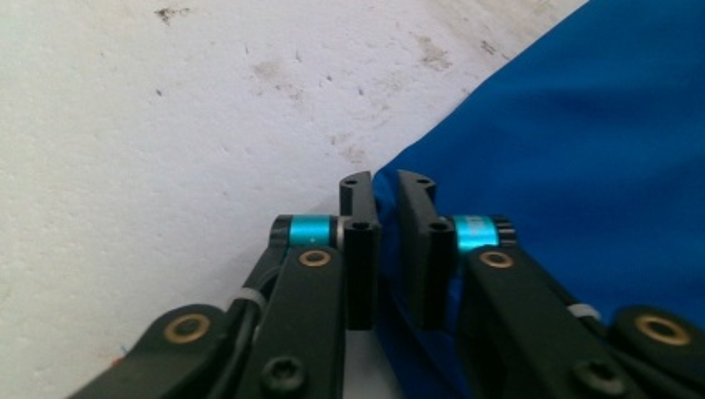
the spot at pixel column 536, row 193 camera depth ... 12 cm.
distance camera to the spot at pixel column 647, row 200 ... 12 cm.
can see the cloth ... YES.
